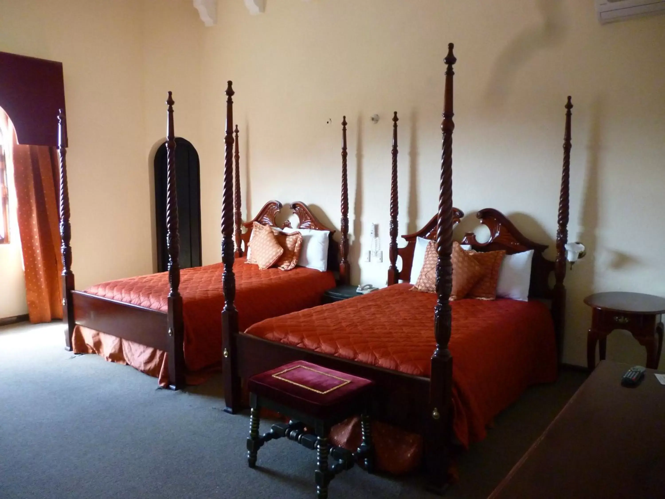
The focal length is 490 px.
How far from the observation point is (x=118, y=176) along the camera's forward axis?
17.3 feet

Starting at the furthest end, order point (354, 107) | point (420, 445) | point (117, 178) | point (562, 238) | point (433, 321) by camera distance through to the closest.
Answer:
point (117, 178) → point (354, 107) → point (562, 238) → point (433, 321) → point (420, 445)

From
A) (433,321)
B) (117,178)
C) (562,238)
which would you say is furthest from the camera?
(117,178)

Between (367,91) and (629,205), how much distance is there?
2.25m

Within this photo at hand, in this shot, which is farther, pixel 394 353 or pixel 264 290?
pixel 264 290

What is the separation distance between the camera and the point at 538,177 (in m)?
3.47

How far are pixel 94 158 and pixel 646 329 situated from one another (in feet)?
16.5

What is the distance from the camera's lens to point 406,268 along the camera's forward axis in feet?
13.3

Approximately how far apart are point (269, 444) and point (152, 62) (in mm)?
4554

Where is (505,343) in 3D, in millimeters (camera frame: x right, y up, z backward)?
(955, -517, -2688)

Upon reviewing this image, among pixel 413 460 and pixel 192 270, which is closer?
pixel 413 460

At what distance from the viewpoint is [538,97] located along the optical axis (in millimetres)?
3426

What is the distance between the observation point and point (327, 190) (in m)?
4.62

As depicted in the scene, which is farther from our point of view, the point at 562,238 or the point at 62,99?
the point at 62,99

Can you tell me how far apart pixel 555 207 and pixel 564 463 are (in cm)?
262

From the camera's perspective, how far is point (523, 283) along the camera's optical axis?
333 cm

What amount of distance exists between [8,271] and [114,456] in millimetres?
3186

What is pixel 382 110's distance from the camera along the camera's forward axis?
4.20 metres

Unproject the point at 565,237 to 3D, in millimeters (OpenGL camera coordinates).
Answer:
(1576, 79, -3299)

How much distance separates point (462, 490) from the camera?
6.89 feet

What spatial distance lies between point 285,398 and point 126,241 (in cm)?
402

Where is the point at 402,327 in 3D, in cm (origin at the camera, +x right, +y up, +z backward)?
(38, -42, -265)

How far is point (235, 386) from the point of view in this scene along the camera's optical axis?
2.81 metres
